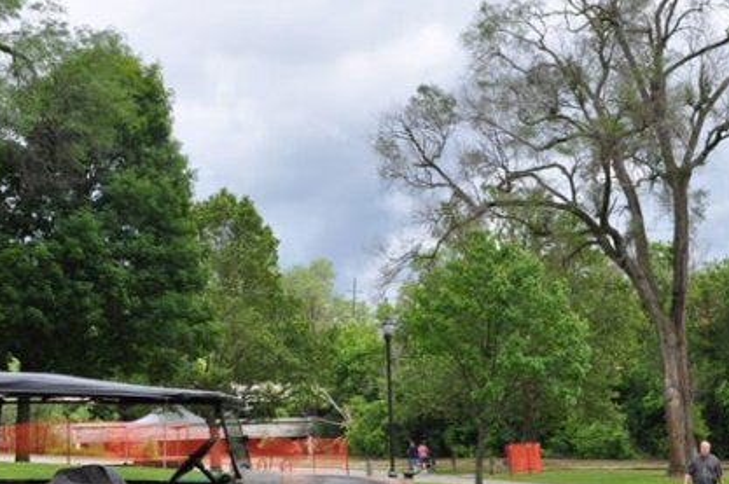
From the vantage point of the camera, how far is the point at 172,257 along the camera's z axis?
4430cm

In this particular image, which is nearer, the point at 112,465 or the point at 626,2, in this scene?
the point at 112,465

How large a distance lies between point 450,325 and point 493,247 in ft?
7.83

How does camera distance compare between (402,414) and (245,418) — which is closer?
(245,418)

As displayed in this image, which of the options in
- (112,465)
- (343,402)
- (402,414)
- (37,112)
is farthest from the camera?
(343,402)

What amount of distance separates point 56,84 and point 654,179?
20.2 meters

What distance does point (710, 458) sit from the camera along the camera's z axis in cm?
2300

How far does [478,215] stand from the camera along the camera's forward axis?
4201 centimetres

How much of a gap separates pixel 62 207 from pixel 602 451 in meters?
31.4

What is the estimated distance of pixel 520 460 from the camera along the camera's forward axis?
4943 centimetres

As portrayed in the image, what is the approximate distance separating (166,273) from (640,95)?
56.9 feet

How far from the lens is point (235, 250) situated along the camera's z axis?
69.6m

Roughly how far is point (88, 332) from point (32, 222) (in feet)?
14.1

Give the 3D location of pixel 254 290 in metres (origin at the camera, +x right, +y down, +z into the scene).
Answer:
(-6.07, 2.72, 68.69)

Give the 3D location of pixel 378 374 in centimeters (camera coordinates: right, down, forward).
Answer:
(78, 747, 6992)

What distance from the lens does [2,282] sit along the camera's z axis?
40.6 m

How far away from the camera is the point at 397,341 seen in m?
62.5

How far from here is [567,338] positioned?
33685mm

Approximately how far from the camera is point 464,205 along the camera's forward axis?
42800 millimetres

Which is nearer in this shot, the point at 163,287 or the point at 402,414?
the point at 163,287

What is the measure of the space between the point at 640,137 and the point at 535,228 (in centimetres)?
466

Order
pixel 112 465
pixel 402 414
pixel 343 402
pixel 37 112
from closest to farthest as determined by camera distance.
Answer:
pixel 112 465, pixel 37 112, pixel 402 414, pixel 343 402

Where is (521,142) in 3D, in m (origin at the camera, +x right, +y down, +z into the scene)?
(5.39, -3.40, 43.02)
